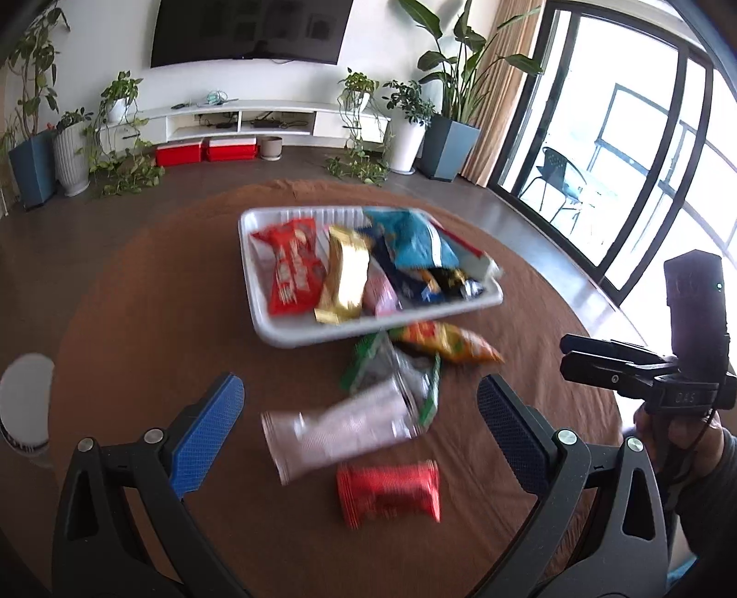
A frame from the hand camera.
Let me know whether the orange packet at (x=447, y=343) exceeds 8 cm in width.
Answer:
No.
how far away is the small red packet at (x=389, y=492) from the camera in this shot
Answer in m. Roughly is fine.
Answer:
0.15
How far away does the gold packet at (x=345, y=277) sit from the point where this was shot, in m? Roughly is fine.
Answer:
0.25
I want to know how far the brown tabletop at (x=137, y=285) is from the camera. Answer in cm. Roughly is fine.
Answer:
24
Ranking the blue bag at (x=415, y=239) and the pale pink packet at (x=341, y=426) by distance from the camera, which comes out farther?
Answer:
blue bag
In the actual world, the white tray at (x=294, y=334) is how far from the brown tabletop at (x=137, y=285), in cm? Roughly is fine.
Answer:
19
